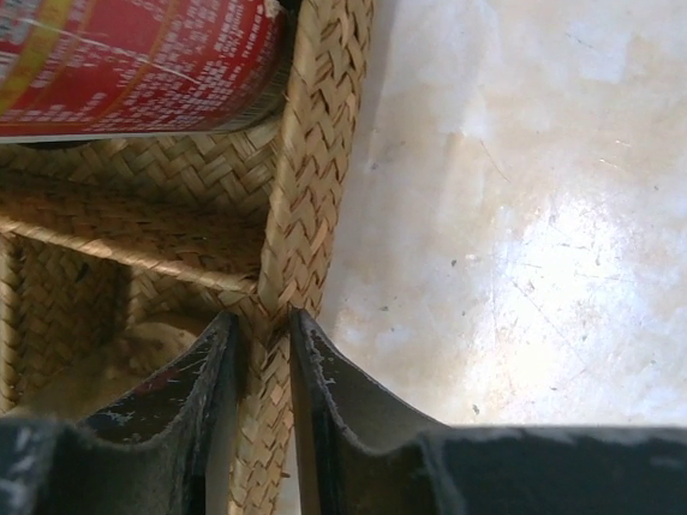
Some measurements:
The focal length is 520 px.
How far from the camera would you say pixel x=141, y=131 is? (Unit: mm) I'd estimate 101 millimetres.
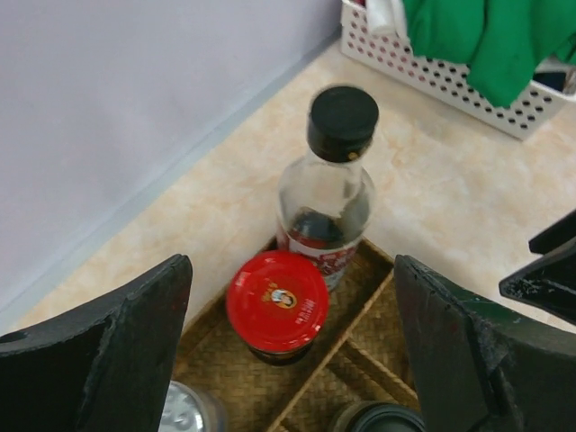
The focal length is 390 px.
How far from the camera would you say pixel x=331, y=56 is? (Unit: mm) I'd estimate 539 millimetres.
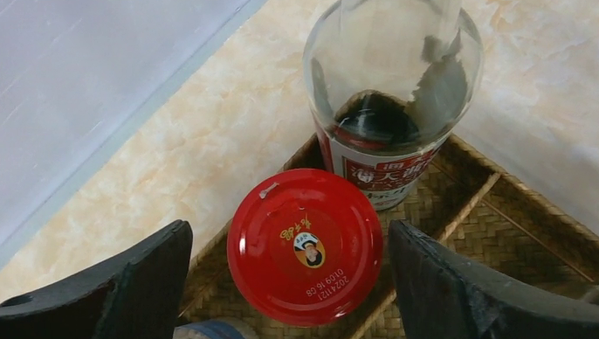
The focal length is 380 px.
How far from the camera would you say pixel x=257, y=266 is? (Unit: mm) I'd estimate 153 millimetres.
